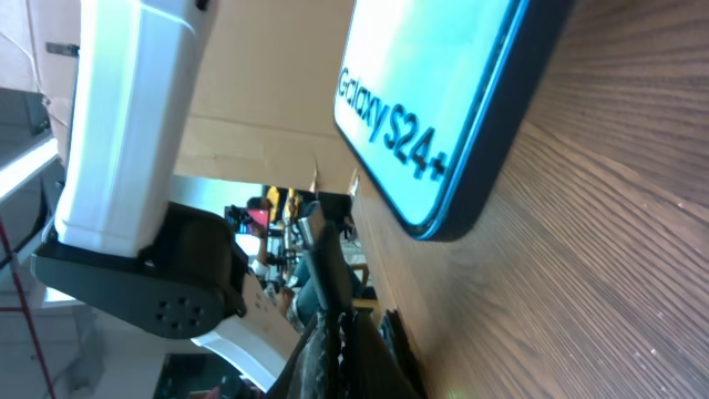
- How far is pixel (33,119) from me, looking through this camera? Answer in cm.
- Somewhere near 322.7 cm.
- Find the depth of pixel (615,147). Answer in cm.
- Approximately 24.7 cm.
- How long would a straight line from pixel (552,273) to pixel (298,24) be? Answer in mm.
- They're about 671 mm apart.
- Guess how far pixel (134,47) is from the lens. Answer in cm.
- It's about 18.8 cm away.
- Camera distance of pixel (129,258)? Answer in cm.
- About 25.3 cm.
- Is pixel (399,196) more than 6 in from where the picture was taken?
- No
